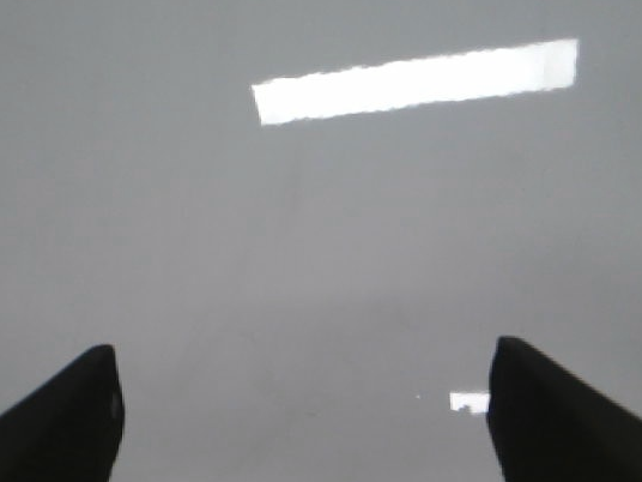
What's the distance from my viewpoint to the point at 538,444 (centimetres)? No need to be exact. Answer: 10cm
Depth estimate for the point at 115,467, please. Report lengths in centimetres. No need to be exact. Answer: 34cm
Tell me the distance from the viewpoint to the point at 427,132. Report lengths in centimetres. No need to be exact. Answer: 35cm
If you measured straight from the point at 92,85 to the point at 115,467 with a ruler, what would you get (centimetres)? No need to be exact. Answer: 24cm
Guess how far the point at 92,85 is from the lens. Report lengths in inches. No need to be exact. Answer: 15in
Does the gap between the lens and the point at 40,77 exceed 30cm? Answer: yes
